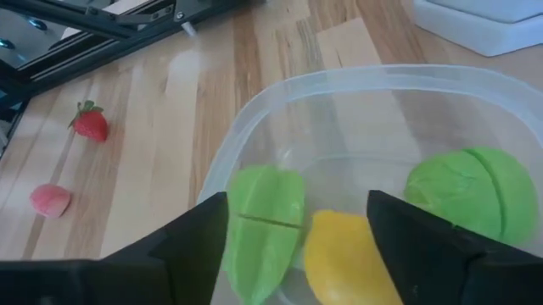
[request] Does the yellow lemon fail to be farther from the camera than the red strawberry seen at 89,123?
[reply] Yes.
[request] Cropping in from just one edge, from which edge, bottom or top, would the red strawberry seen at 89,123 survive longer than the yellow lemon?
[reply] Bottom.
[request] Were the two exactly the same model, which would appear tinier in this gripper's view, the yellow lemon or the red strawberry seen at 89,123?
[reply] The red strawberry.
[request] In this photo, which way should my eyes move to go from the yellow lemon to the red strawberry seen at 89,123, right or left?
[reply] Left.
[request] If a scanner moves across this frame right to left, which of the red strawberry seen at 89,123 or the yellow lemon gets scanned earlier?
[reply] The yellow lemon.
